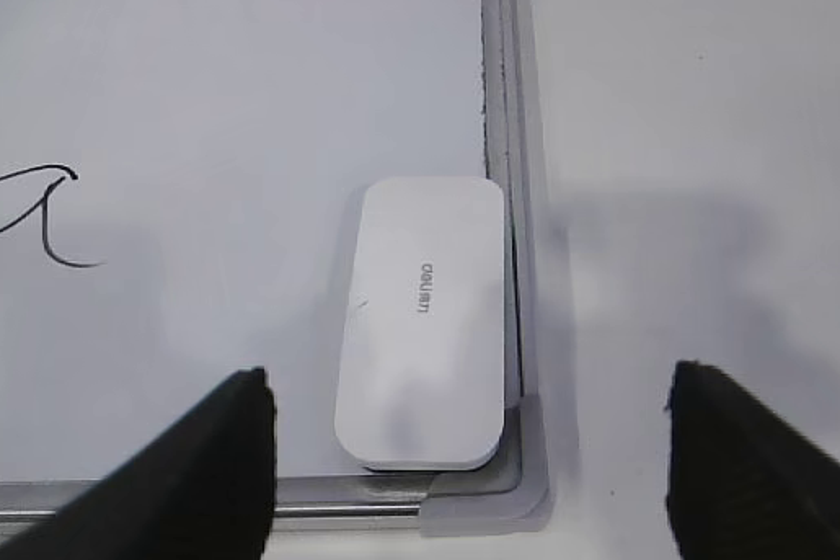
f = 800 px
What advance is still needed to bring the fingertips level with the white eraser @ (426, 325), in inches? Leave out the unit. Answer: 6.5
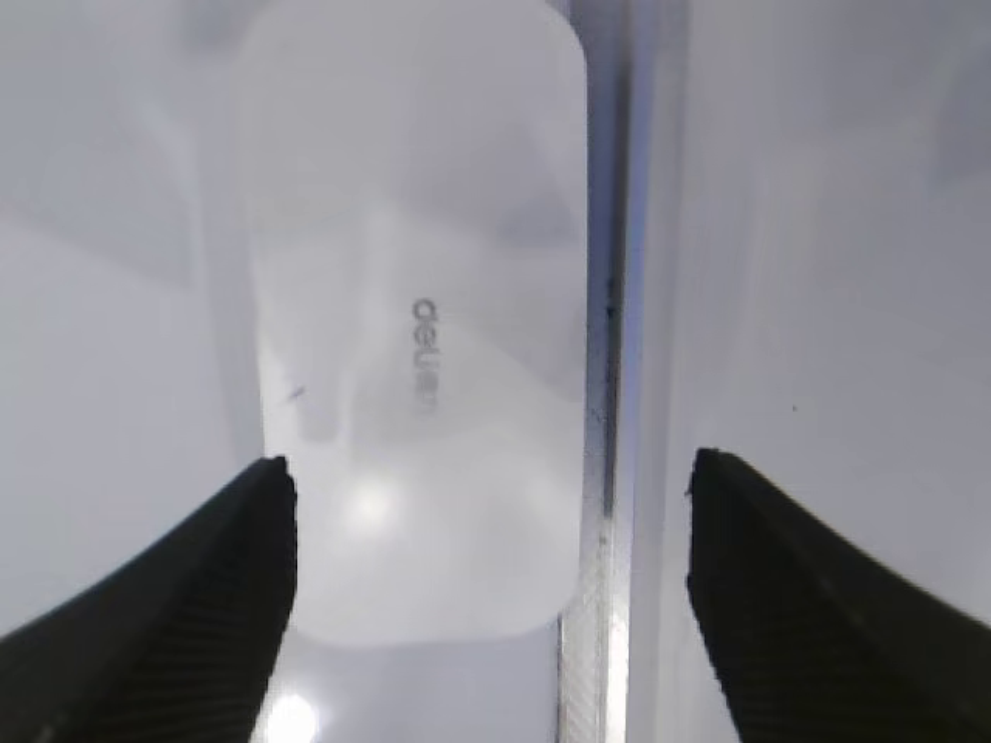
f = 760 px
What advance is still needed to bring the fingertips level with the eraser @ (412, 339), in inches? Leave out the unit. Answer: 1.3
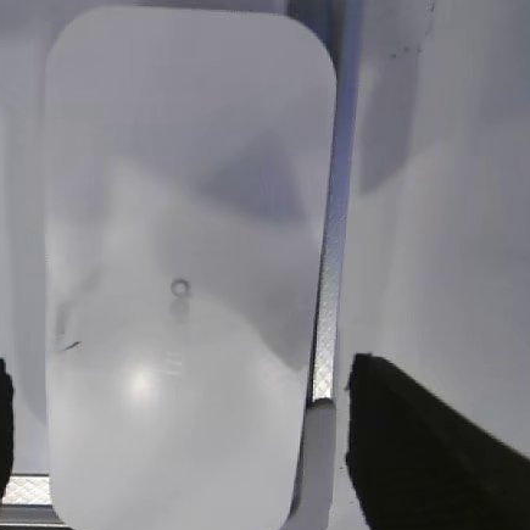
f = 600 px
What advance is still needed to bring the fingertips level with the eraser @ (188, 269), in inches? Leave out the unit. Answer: 0.7
